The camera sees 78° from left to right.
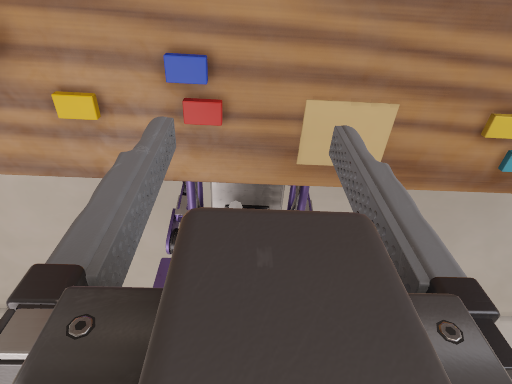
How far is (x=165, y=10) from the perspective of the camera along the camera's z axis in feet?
1.30

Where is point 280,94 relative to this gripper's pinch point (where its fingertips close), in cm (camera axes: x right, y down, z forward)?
(3.6, -11.2, 29.5)

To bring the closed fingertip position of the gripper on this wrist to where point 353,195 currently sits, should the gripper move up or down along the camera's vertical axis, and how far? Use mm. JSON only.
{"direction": "down", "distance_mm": 31}

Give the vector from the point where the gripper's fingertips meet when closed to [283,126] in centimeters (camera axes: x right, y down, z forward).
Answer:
(4.3, -7.2, 32.5)

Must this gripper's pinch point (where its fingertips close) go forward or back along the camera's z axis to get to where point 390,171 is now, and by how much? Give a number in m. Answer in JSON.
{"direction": "back", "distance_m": 0.039}

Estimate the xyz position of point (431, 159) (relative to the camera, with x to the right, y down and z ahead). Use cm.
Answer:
(29.2, -5.4, 53.1)

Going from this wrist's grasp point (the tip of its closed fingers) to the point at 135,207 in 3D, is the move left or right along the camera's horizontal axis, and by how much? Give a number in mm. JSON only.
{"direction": "left", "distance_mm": 39}

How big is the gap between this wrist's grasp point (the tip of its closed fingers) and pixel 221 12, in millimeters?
307

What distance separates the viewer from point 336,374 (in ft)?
0.10

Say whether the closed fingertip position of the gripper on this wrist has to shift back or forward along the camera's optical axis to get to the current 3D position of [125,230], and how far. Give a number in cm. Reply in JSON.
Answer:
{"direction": "back", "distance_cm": 7.1}

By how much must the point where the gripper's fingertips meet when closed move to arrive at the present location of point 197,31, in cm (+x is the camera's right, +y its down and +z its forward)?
(-7.5, -17.8, 24.5)

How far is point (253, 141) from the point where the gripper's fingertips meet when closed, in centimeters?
34.2

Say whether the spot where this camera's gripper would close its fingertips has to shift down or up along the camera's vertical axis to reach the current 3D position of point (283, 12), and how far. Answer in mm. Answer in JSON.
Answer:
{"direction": "up", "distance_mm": 196}

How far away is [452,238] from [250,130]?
1.68 meters

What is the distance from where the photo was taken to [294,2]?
394mm

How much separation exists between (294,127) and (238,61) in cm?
12.8

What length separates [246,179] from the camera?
0.55 meters

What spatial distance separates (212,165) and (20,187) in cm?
139.2

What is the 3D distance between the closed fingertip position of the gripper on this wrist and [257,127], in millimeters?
332

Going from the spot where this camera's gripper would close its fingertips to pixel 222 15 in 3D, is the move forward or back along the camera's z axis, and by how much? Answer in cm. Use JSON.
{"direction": "forward", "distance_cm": 23.5}
